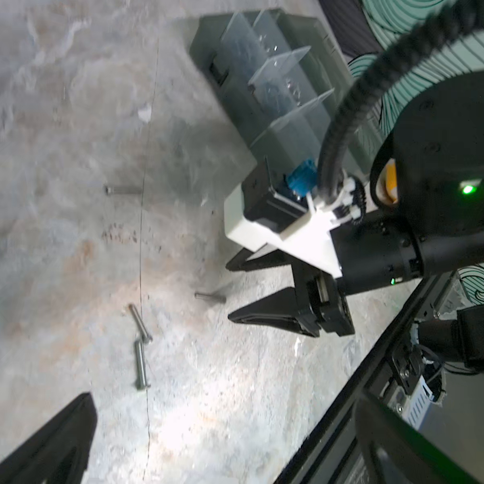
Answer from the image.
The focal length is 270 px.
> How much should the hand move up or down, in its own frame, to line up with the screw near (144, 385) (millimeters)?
down 118
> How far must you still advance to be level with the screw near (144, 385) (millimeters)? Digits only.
96
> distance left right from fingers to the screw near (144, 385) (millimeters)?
left 71
